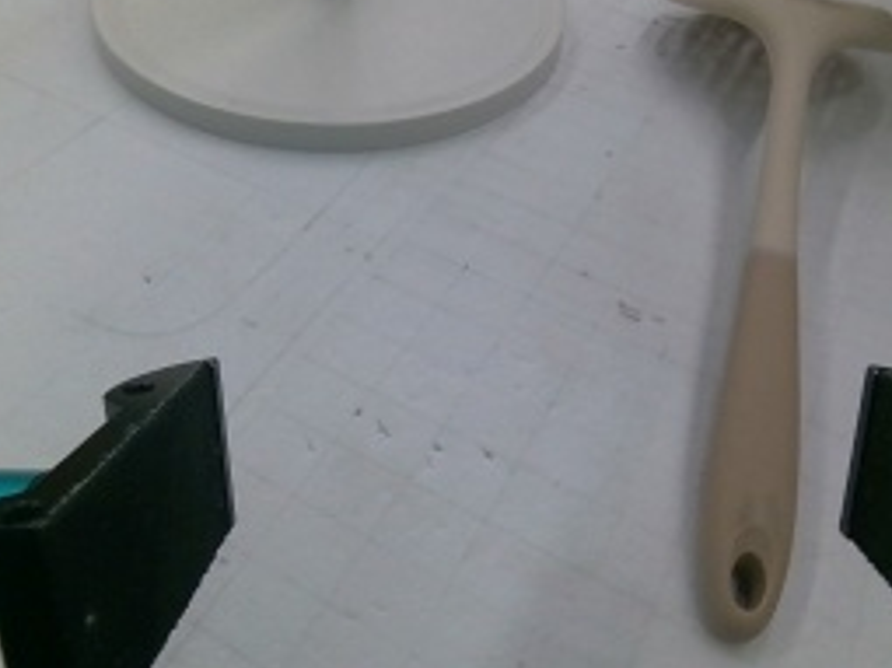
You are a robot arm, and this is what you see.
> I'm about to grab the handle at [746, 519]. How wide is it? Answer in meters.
Approx. 0.021 meters
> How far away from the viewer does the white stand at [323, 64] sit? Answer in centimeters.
Approx. 30.6 centimeters
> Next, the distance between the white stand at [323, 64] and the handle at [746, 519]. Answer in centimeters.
Approx. 23.5 centimeters
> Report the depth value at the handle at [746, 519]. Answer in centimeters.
Approx. 19.3 centimeters
